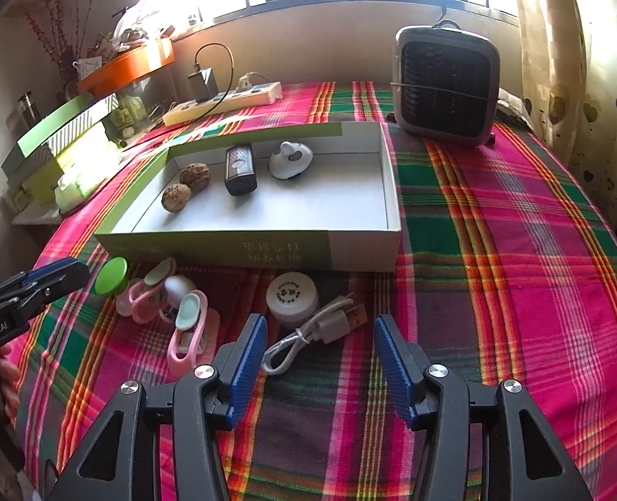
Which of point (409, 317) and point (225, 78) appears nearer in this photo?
point (409, 317)

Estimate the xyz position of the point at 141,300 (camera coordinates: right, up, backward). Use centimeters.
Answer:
(-10.8, -3.1, -14.4)

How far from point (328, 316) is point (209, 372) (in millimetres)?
67

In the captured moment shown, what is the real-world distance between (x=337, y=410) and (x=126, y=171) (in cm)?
44.0

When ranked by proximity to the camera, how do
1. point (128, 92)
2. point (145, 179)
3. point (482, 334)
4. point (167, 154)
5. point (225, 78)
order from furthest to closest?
point (225, 78) → point (128, 92) → point (167, 154) → point (145, 179) → point (482, 334)

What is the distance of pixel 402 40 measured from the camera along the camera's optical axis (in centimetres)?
19.5

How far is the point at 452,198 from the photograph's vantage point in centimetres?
19.1

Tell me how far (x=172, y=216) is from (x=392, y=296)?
0.669 ft

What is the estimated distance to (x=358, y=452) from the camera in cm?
9.3

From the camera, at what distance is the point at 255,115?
0.382m

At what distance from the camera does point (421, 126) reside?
249 mm

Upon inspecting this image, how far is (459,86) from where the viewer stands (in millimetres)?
194

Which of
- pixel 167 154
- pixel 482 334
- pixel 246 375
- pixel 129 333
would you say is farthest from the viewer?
pixel 167 154

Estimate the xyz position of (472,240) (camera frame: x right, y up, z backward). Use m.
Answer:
(0.116, 0.008, -0.161)

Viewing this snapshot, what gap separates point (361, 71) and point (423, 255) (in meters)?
0.531

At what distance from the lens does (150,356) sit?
0.453 feet

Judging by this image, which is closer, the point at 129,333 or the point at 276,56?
the point at 129,333

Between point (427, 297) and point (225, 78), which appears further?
point (225, 78)

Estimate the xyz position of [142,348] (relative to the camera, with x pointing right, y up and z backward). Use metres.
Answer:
(-0.111, -0.065, -0.143)

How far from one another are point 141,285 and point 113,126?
651 millimetres

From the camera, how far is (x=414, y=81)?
0.713ft

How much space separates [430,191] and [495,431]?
7.51 inches

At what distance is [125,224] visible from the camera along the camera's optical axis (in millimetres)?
212
